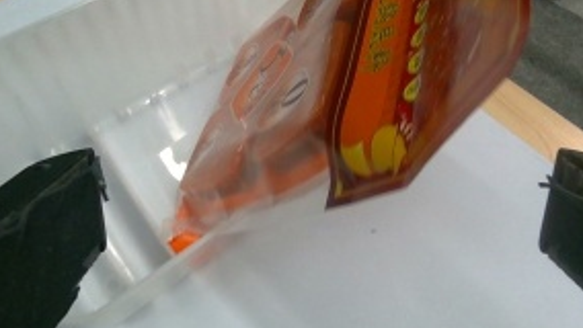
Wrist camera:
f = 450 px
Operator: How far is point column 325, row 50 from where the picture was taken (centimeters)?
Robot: 19 cm
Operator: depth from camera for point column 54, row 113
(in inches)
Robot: 11 in
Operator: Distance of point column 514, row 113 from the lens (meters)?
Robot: 0.35 m
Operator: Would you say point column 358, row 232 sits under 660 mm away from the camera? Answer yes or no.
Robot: yes
